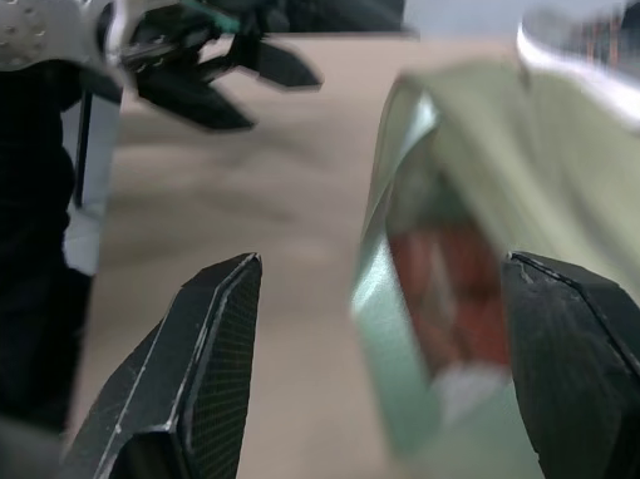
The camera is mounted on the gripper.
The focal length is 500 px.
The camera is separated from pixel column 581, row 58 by 569 millimeters.
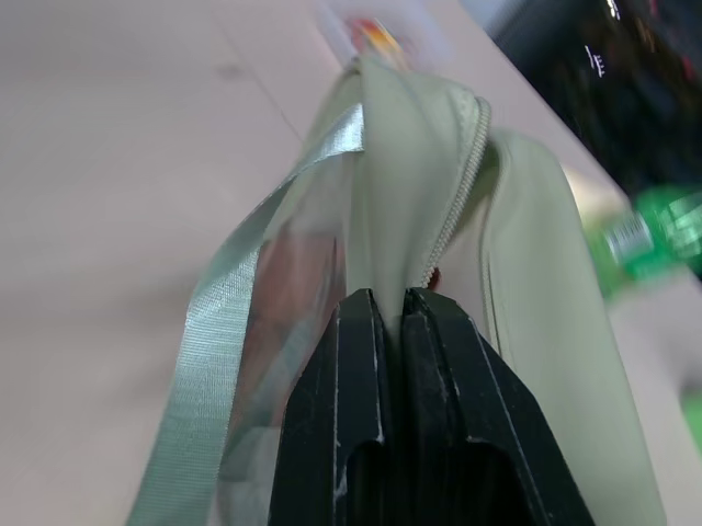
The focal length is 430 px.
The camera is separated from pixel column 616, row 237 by 337 millimeters.
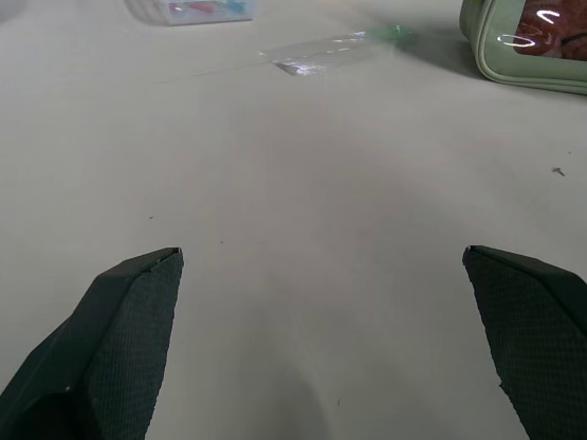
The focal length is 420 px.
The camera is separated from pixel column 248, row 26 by 410 millimeters.
